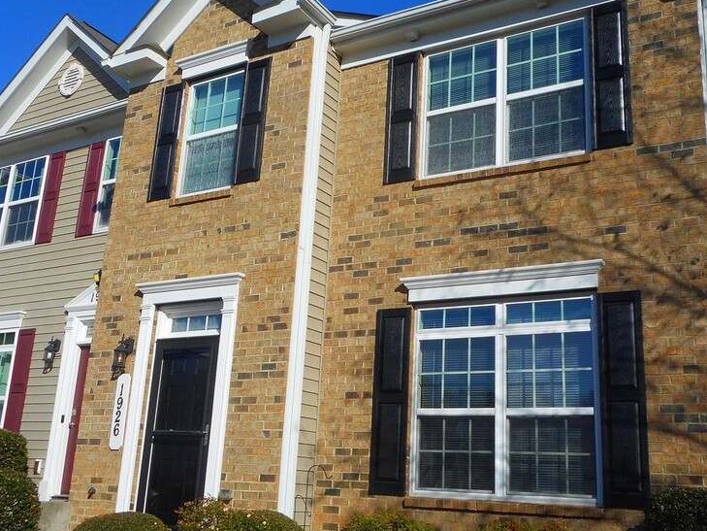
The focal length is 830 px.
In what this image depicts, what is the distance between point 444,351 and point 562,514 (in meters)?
1.99

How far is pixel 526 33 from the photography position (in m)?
9.13

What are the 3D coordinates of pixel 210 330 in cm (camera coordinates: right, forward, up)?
(-166, 980, -76)

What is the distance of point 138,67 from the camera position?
11.3m

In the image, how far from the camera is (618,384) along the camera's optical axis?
736 cm

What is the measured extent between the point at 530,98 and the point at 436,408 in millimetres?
3431

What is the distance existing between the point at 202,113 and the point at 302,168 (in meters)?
2.14

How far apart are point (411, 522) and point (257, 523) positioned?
53.6 inches

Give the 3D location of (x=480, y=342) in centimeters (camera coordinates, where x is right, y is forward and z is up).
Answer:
(127, 834, -76)

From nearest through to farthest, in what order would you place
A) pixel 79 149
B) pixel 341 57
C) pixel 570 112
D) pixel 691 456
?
pixel 691 456
pixel 570 112
pixel 341 57
pixel 79 149

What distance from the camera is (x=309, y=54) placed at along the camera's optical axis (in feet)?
32.9

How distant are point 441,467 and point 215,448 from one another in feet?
8.21

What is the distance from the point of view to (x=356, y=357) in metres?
9.03

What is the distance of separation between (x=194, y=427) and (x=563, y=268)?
4.46 metres

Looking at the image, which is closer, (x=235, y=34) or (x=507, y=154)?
(x=507, y=154)

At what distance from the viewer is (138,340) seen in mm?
10114

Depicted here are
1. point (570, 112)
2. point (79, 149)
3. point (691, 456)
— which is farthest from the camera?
point (79, 149)

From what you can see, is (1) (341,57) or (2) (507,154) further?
(1) (341,57)

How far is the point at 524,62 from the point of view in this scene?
9064mm

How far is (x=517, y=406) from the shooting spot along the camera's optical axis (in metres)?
7.95

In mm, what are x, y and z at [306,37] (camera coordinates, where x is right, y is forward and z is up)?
(-568, 10104, 2781)

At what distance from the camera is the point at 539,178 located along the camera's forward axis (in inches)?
333
